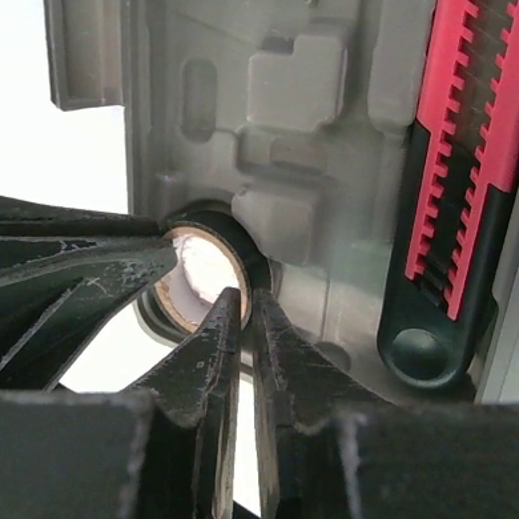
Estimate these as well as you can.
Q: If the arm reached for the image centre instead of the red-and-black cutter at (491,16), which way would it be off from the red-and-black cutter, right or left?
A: Left
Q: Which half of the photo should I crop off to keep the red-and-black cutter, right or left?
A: Left
